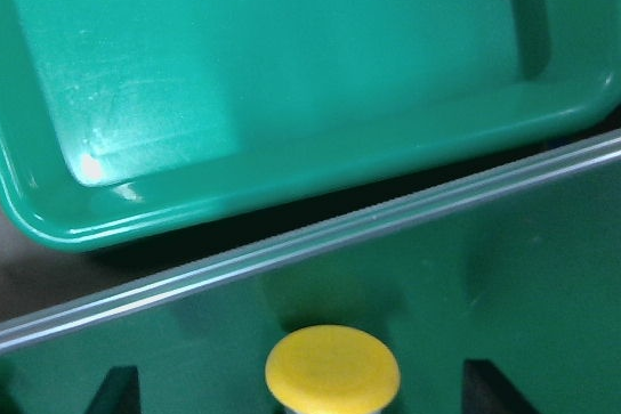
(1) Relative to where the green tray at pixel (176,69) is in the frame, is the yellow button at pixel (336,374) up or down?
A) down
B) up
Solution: A) down
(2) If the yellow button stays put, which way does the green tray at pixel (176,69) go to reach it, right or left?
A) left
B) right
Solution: B) right
